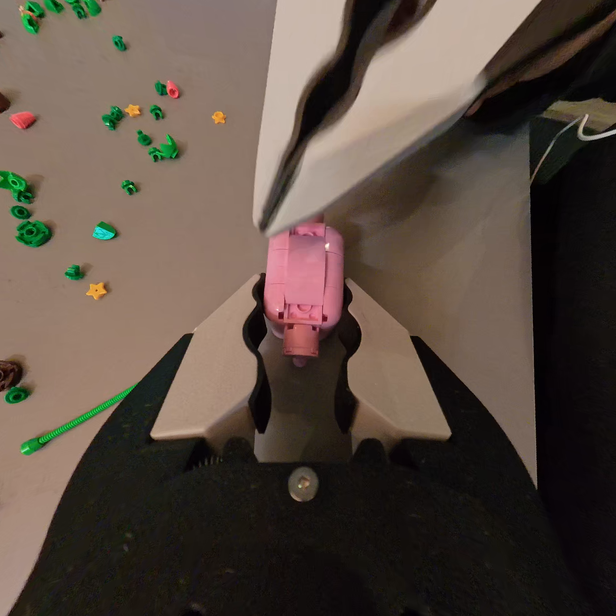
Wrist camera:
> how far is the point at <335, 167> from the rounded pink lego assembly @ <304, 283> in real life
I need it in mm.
~48 millimeters.
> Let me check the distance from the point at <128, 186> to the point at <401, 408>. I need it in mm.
~199 millimeters.
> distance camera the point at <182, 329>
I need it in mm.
~149 millimeters.
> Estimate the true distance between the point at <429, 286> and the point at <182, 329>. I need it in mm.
~155 millimeters.
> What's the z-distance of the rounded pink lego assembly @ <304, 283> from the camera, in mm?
~107 millimeters.
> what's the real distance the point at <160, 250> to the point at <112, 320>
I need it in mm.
~49 millimeters.
